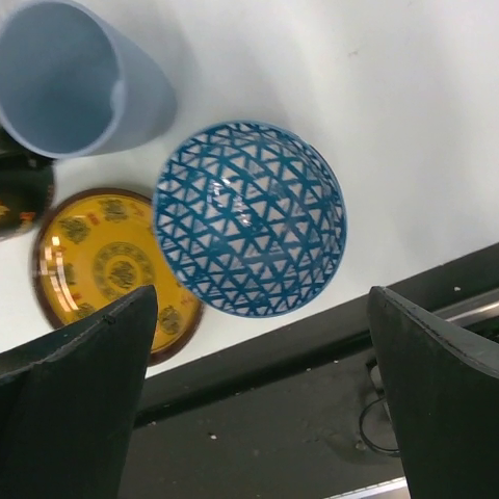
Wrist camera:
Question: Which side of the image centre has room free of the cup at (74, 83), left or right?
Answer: right

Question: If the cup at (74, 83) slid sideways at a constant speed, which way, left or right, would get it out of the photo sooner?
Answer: left

